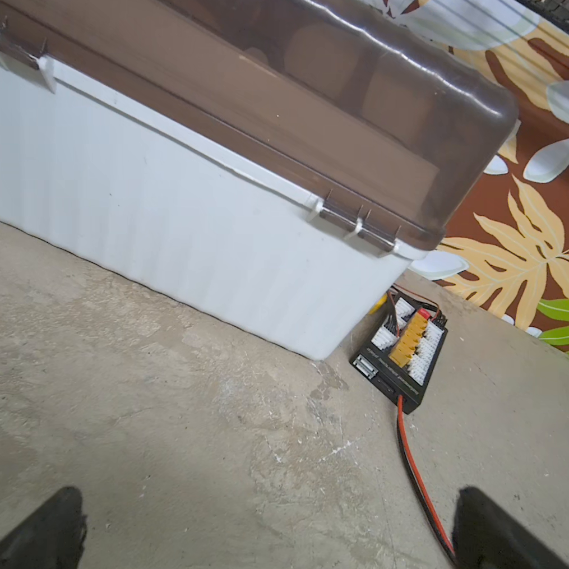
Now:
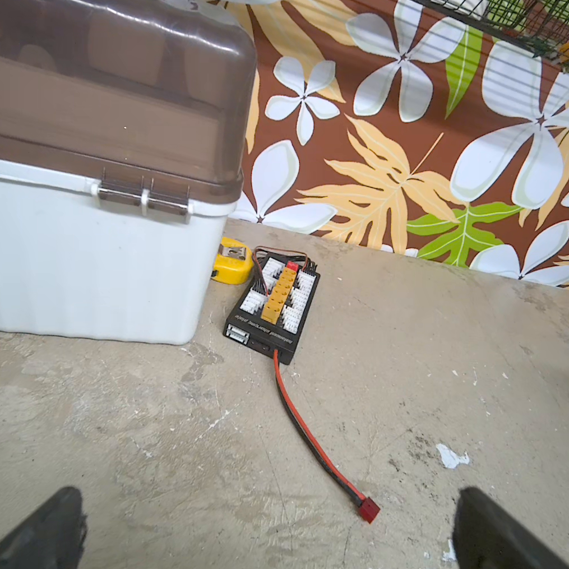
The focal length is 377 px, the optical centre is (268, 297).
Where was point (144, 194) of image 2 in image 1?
[359, 222]
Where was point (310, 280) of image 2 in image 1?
[438, 333]
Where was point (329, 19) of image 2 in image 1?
[530, 78]
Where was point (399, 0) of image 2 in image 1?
out of view
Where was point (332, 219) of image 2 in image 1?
[460, 273]
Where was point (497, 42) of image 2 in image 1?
out of view
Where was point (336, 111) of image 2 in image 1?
[504, 170]
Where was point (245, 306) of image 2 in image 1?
[375, 341]
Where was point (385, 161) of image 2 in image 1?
[539, 232]
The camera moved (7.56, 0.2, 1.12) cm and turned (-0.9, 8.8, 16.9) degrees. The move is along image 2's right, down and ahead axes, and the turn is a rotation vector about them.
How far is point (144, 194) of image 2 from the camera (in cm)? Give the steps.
Match in image 1: (359, 222)
Lens distortion: small, but non-square pixels can throw off triangulation
Estimated depth ≈ 21.4 cm
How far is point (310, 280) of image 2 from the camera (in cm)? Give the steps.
Match in image 1: (438, 333)
Lens distortion: small
Without the rotation = (438, 333) rotated by (0.9, -8.8, -16.9) degrees = (375, 285)
Disparity in x = 375 - 310 = 65 px
Pixels from centre = 375 - 268 = 107 px
Depth = (focal length * move right - pixels from centre * move ahead) / disparity = (377 * 7.56 - 107 * 1.12) / 65 = (2850.12 - 119.84) / 65 = 2730.28 / 65 = 42.0 cm
